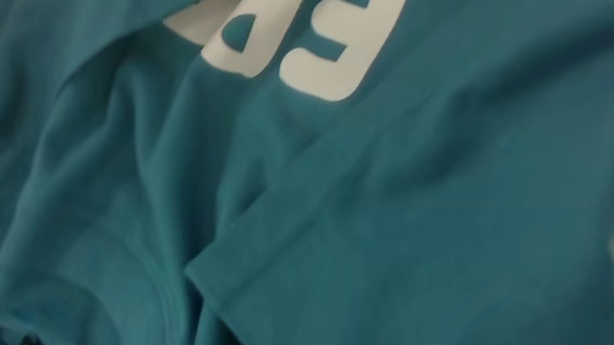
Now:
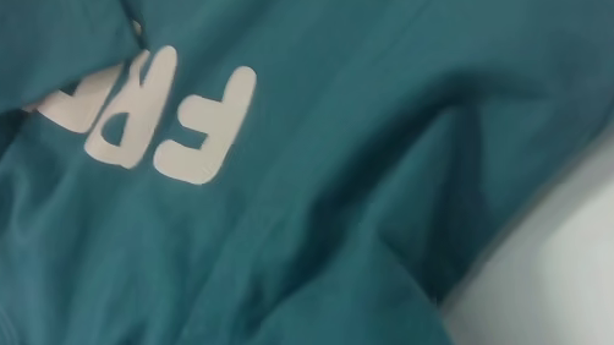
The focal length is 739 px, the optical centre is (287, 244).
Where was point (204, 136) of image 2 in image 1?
[343, 47]
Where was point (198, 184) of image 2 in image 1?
[332, 100]
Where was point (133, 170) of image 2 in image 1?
[256, 80]
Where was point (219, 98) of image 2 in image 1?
[364, 4]
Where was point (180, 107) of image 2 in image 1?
[315, 10]
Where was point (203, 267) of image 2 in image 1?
[337, 196]
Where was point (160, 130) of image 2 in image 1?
[291, 36]
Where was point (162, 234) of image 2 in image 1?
[287, 155]
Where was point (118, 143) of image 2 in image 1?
[240, 49]
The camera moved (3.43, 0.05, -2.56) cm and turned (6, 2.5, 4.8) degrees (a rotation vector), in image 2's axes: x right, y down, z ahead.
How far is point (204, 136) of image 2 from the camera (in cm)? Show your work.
In image 1: (343, 47)
Lens distortion: small
With the camera's turn undone = (343, 47) rotated by (-6, -2.5, -4.8) degrees = (297, 126)
Disparity in x = 297 - 204 = 93 px
Pixels from centre = 297 - 287 = 10 px
Depth = (focal length × move right - pixels from centre × move ahead) / disparity = (739 × 3.43 - 10 × (-2.56)) / 93 = (2534.77 - (-25.6)) / 93 = 2560.37 / 93 = 27.5 cm
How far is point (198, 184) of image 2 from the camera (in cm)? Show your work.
In image 1: (332, 100)
Lens distortion: small
With the camera's turn undone = (332, 100) rotated by (-6, -2.5, -4.8) degrees = (290, 177)
Disparity in x = 290 - 198 = 92 px
Pixels from centre = 290 - 287 = 3 px
Depth = (focal length × move right - pixels from centre × move ahead) / disparity = (739 × 3.43 - 3 × (-2.56)) / 92 = (2534.77 - (-7.68)) / 92 = 2542.45 / 92 = 27.6 cm
